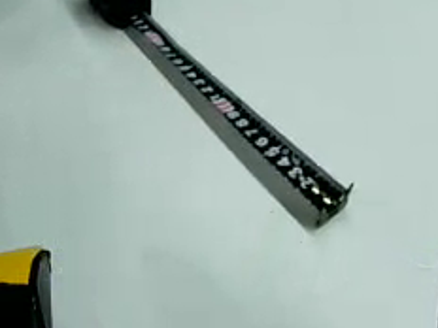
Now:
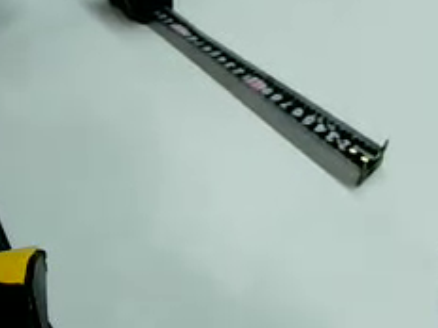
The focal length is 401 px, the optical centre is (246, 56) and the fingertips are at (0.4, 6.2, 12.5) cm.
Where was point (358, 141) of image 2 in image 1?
[322, 180]
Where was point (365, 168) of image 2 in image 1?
[324, 212]
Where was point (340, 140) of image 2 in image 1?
[303, 177]
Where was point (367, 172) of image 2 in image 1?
[327, 216]
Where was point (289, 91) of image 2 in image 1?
[256, 117]
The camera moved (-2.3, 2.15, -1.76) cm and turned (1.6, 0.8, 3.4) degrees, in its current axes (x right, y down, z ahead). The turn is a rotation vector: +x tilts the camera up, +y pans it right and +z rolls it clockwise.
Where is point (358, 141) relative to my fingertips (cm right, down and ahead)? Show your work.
Same point in image 1: (322, 180)
Lens distortion: small
Without the rotation = (322, 180) rotated by (-1.6, -0.8, -3.4) degrees = (324, 187)
Shift in y = 187 - 141 = 46 px
Pixels from centre = 187 - 56 = 131 px
Depth = (focal length * move down - pixels from centre * move ahead) / shift = (401 * 2.15 - 131 * (-1.76)) / 46 = (862.15 - (-230.56)) / 46 = 1092.71 / 46 = 23.8 cm
Right of the camera ~ 6.9 cm
Down from the camera ~ 5.3 cm
Offset = (right, down, depth) - fingertips = (6.9, 5.3, 23.8) - (0.4, 6.2, 12.5) = (6.5, -0.9, 11.3) cm
Would closing now pinch that exact spot? no
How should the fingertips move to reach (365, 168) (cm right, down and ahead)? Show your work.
Same point in image 1: (324, 212)
Lens distortion: large, but it has little effect on this depth
Without the rotation = (324, 212) rotated by (-1.6, -0.8, -3.4) degrees = (329, 220)
Shift in y = 220 - 168 = 52 px
Pixels from centre = 220 - 56 = 164 px
Depth = (focal length * move down - pixels from centre * move ahead) / shift = (401 * 2.15 - 164 * (-1.76)) / 52 = (862.15 - (-288.64)) / 52 = 1150.79 / 52 = 22.1 cm
Right of the camera ~ 6.9 cm
Down from the camera ~ 6.6 cm
Offset = (right, down, depth) - fingertips = (6.9, 6.6, 22.1) - (0.4, 6.2, 12.5) = (6.5, 0.4, 9.6) cm
Would closing now pinch that exact spot? no
